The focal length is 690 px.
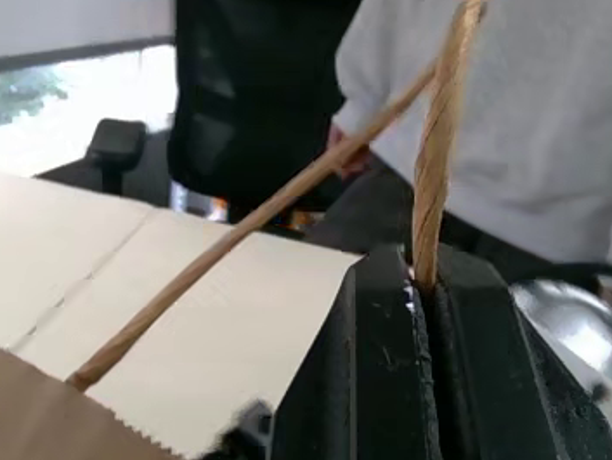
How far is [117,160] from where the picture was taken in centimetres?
106.0

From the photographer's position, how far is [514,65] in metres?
0.634

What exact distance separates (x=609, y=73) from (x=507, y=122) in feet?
0.341

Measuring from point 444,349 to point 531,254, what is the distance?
25.72 inches

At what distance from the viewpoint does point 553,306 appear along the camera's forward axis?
0.792 feet

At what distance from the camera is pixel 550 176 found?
2.079ft

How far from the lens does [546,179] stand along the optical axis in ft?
2.085

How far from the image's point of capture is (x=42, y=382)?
5.30 inches

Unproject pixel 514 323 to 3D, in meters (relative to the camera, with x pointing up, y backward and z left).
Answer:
(-0.010, -0.071, -0.022)

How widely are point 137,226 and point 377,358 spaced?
580 mm

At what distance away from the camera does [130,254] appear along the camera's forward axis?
569 millimetres

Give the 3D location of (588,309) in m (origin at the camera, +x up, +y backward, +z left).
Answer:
(-0.029, -0.241, -0.102)

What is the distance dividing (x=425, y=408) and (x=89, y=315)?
44.0 centimetres

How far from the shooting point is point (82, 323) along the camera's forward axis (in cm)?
46.0

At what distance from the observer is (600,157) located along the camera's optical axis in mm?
618

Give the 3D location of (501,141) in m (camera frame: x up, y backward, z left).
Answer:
(0.086, -0.657, -0.190)

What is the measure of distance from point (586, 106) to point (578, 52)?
4.8cm
